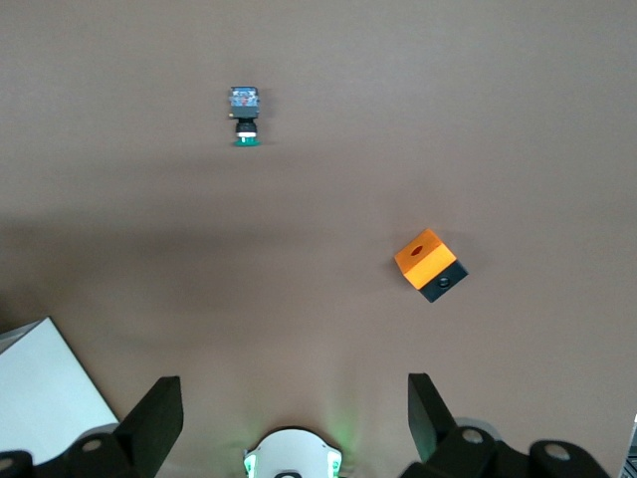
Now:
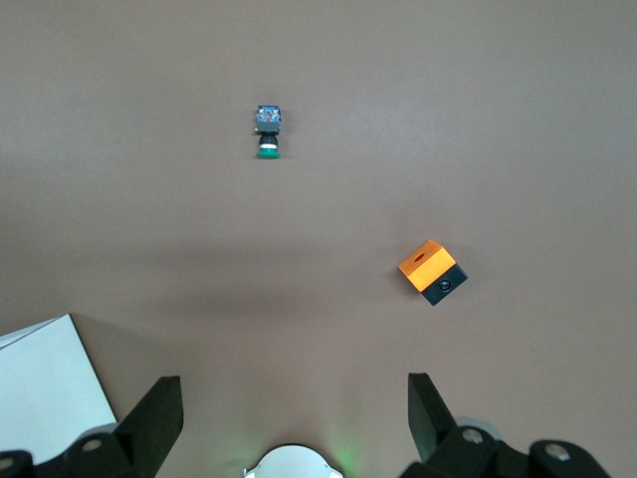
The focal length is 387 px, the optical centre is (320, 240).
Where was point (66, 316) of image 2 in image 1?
[46, 319]
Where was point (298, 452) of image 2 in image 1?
[296, 435]
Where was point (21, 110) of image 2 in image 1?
out of view
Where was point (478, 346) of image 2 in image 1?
[475, 331]
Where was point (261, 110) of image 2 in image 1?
[235, 92]
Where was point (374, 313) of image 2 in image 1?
[369, 304]
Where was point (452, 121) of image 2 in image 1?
[455, 96]
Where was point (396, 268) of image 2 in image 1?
[392, 258]
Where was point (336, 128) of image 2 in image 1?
[323, 109]
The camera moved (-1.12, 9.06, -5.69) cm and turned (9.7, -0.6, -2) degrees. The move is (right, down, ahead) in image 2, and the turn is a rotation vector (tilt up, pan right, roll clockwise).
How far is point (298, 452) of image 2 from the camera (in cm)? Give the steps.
Match in image 1: (296, 435)
Lens distortion: small
With the camera's turn undone = (296, 435) rotated by (-9.7, 0.6, 2) degrees = (289, 525)
Shift in y = 525 − 452 = 73 px
Pixels from centre = 525 − 240 = 285 px
Depth = (focal length × move down − pixels from centre × move ahead) ÷ shift = (387 × 9.06 − 285 × (-5.69)) ÷ 73 = (3506.22 − (-1621.65)) ÷ 73 = 5127.87 ÷ 73 = 70.2 cm
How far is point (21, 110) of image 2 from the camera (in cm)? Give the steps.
Match in image 1: out of view, so can't triangulate
Depth ≈ 62.5 cm
